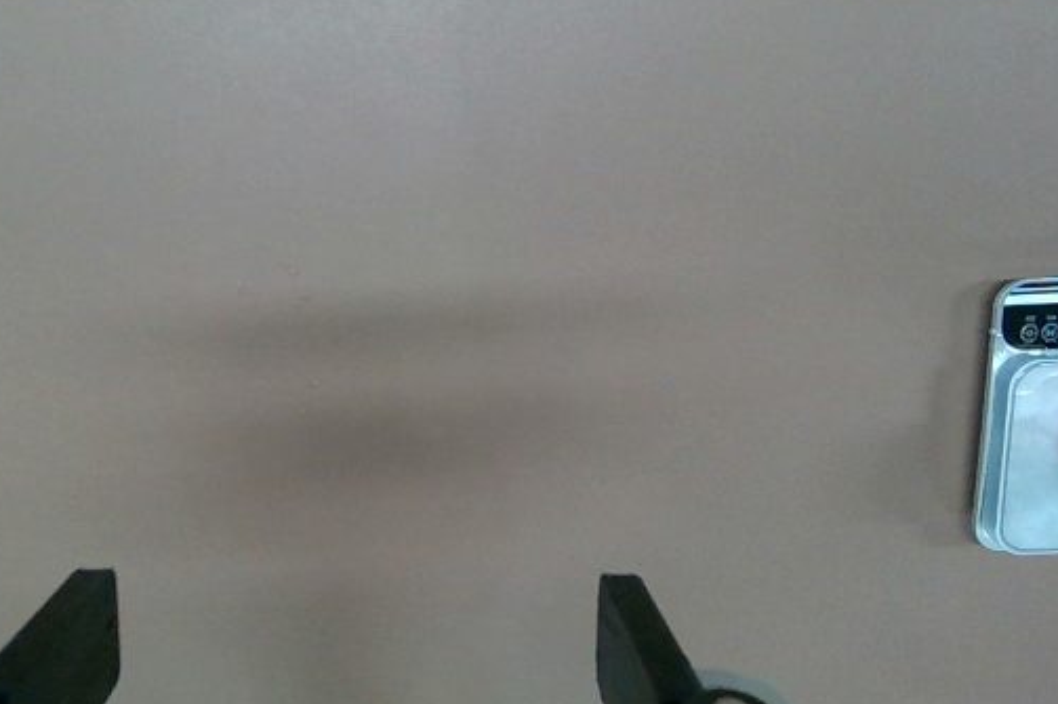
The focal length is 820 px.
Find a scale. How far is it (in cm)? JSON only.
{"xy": [1029, 423], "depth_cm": 55.3}
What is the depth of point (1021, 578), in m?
0.61
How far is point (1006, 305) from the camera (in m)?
0.55
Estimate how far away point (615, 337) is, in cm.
57.5
